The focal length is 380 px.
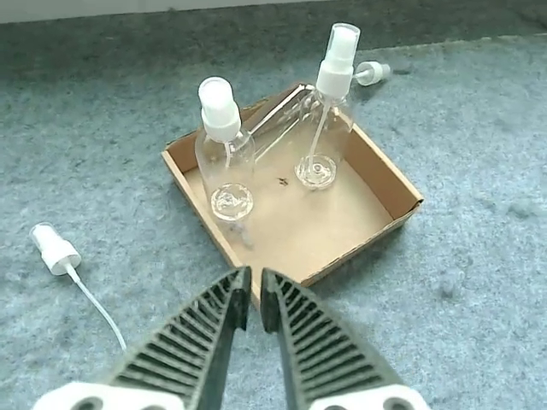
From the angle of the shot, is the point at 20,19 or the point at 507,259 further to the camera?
the point at 20,19

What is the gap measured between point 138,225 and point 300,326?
0.851 ft

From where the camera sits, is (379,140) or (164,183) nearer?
(164,183)

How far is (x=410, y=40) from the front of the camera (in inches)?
17.55

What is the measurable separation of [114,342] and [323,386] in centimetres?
24.9

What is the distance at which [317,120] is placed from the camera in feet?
0.943

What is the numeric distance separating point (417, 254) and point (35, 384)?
302 mm

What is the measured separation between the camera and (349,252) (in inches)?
11.09

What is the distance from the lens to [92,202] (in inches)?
13.13

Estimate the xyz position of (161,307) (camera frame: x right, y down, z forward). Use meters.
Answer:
(-0.092, 0.078, 0.295)

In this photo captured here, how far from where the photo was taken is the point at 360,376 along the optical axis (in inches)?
3.27

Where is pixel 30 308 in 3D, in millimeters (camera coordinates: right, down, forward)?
(-191, 78, 291)

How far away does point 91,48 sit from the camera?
419 mm

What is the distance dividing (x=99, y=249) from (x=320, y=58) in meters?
0.297

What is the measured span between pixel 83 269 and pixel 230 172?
0.489 ft

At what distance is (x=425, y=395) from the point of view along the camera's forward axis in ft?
0.898

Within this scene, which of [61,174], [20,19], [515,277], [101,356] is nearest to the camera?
[101,356]

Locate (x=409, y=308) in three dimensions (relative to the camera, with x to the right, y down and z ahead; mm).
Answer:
(99, 81, 301)

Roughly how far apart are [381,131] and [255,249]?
0.582ft

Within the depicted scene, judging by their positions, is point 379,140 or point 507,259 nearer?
point 507,259

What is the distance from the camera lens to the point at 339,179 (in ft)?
1.153

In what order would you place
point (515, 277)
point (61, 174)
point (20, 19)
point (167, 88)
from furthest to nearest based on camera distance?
point (20, 19)
point (167, 88)
point (61, 174)
point (515, 277)

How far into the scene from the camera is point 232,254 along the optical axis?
274mm
